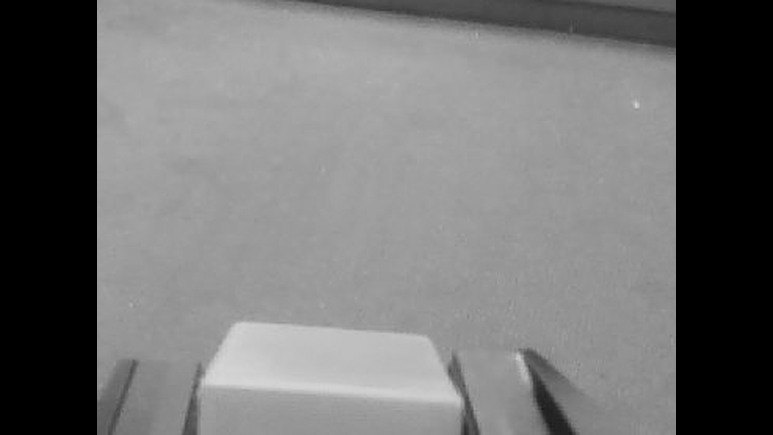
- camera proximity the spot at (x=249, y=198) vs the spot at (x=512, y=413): spot at (x=512, y=413)
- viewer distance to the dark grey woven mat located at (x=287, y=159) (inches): 29
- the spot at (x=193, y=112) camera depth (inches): 32
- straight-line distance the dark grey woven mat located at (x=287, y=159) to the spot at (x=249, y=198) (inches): 3
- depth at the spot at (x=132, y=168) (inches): 28
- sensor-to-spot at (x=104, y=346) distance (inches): 20
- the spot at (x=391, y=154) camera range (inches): 29
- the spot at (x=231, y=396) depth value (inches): 4
